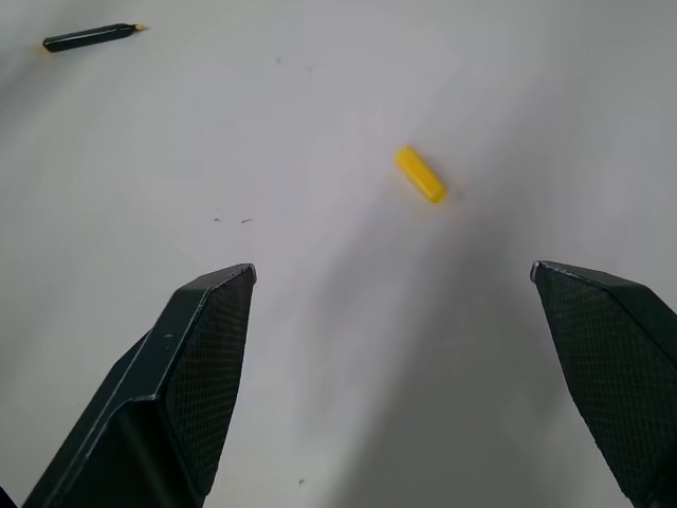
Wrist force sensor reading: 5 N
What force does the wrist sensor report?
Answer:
5 N
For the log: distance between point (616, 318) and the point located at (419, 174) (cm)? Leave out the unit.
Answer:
14.4
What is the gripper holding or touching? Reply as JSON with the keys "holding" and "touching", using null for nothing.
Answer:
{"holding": null, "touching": null}
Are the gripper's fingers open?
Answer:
Yes, they are open.
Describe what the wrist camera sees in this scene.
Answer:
Two dark gripper fingers with textured inner pads reach in over a pale, smooth surface. A short yellow cylindrical piece lies out ahead of them, and a dark pen-like object with a yellowish tip lies near the upper left corner. The surface has a few small dark marks and some soft shadows.
